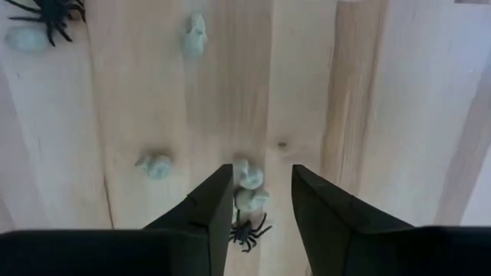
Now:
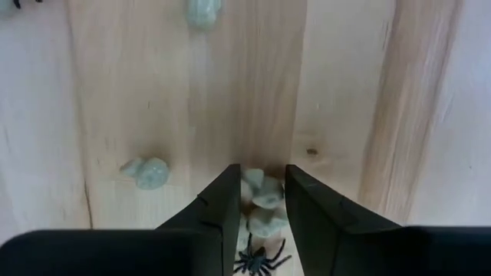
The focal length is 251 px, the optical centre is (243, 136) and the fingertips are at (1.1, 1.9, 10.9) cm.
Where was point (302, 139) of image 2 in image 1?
[274, 135]
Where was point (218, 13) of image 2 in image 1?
[206, 46]
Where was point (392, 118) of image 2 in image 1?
[340, 116]
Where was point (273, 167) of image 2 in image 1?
[254, 157]
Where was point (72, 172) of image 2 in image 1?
[93, 170]
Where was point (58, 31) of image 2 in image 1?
[82, 63]
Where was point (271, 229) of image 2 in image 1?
[255, 205]
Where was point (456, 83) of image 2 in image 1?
[382, 91]
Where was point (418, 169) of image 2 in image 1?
[362, 155]
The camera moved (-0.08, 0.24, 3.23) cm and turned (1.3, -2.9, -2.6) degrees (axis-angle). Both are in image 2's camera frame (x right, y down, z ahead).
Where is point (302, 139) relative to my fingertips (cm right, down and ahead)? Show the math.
Match in image 1: (274, 135)
Lens distortion: small
With the camera's turn undone = (274, 135) rotated by (-1.3, 2.9, 2.6) degrees = (287, 142)
Shift in x = 287 - 302 = -15 px
Pixels from centre = 287 - 243 = 44 px
Depth = (focal length * move right - pixels from centre * move ahead) / shift = (251 * (-0.08) - 44 * 3.23) / (-15) = (-20.08 - 142.12) / (-15) = -162.2 / (-15) = 10.8 cm
Right of the camera = (x - centre x) * depth / focal length = (302 - 243) * 10.8 / 251 = 2.5 cm
Down from the camera = (y - centre y) * depth / focal length = (139 - 136) * 10.8 / 251 = 0.1 cm
Offset = (right, down, depth) - fingertips = (2.5, 0.1, 10.8) - (1.1, 1.9, 10.9) = (1.4, -1.8, -0.1) cm
Between the fingers? maybe
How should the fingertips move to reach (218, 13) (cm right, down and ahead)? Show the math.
Match in image 1: (206, 46)
Lens distortion: small
With the camera's turn undone = (206, 46) rotated by (-1.3, 2.9, 2.6) degrees = (223, 52)
Shift in y = 52 - 13 = 39 px
Pixels from centre = 52 - 136 = -84 px
Depth = (focal length * move down - pixels from centre * move ahead) / shift = (251 * 0.24 - (-84) * 3.23) / 39 = (60.24 - (-271.32)) / 39 = 331.56 / 39 = 8.5 cm
Right of the camera = (x - centre x) * depth / focal length = (218 - 243) * 8.5 / 251 = -0.8 cm
Down from the camera = (y - centre y) * depth / focal length = (13 - 136) * 8.5 / 251 = -4.2 cm
Offset = (right, down, depth) - fingertips = (-0.8, -4.2, 8.5) - (1.1, 1.9, 10.9) = (-1.9, -6.1, -2.4) cm
Between the fingers? no
